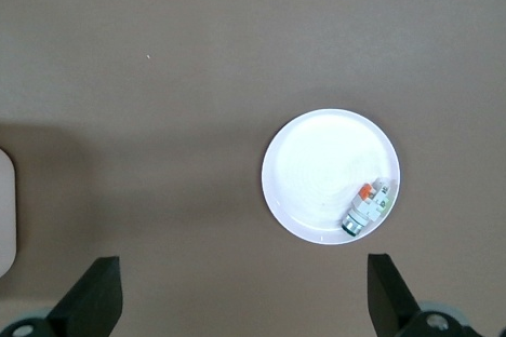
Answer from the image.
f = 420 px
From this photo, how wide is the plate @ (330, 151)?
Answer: around 184 mm
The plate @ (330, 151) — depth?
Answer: around 570 mm
